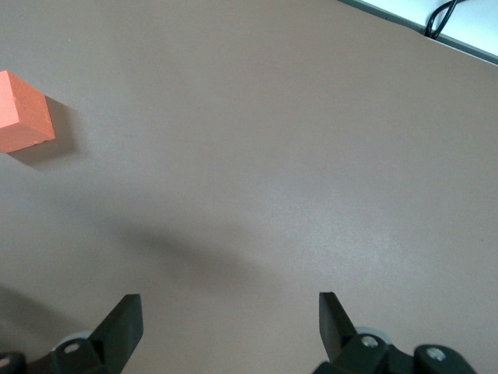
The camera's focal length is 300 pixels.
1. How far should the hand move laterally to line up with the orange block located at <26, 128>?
Left by 22.9 centimeters.
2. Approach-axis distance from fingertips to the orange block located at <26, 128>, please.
17.4 centimeters.
